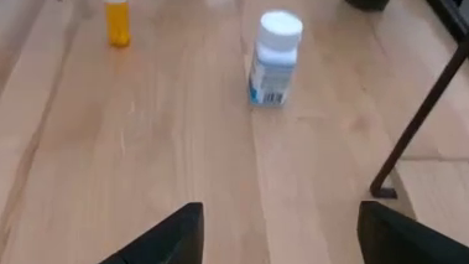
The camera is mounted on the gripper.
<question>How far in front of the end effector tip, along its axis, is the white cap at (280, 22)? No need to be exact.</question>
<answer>28 cm</answer>
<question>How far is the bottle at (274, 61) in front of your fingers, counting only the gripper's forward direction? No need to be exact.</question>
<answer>27 cm</answer>
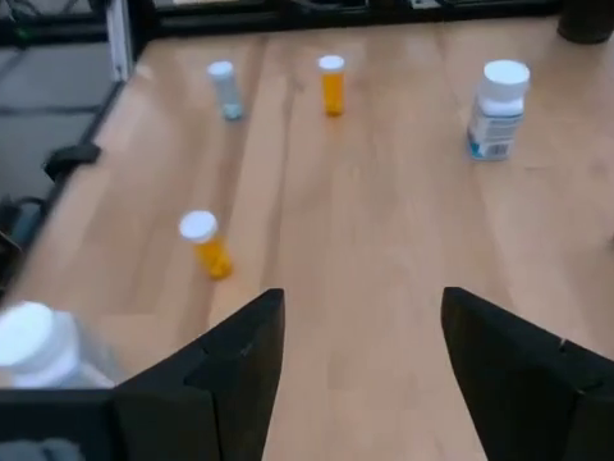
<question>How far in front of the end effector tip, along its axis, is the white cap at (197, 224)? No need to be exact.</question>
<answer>19 cm</answer>
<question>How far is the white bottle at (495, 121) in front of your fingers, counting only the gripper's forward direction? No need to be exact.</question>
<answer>29 cm</answer>
